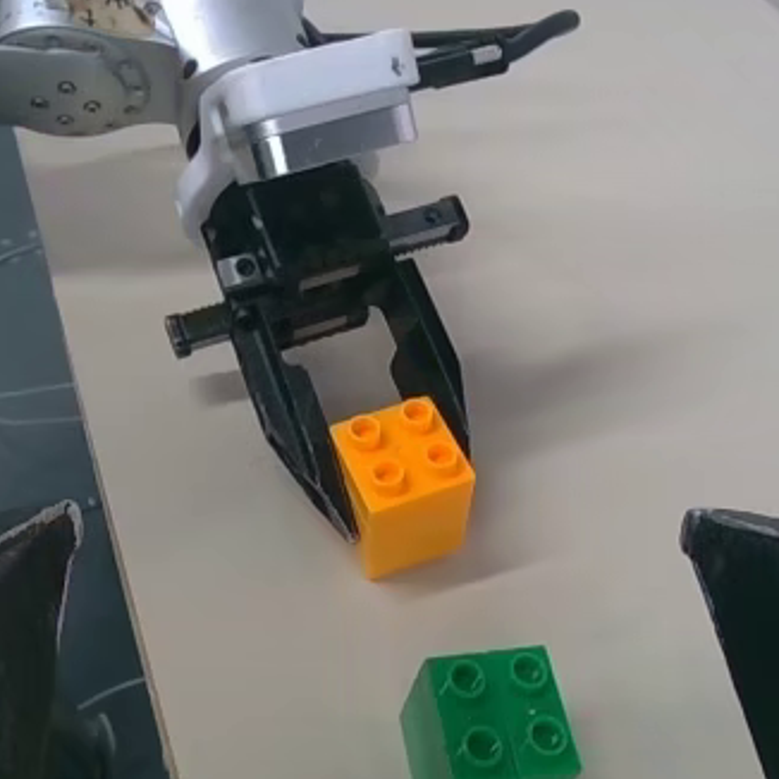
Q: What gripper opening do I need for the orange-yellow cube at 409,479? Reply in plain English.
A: To grasp the orange-yellow cube at 409,479, the gripper must open about 3.4 centimetres.
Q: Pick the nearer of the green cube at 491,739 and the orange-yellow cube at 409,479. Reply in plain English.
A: Of the green cube at 491,739 and the orange-yellow cube at 409,479, the lower depth value goes to the green cube.
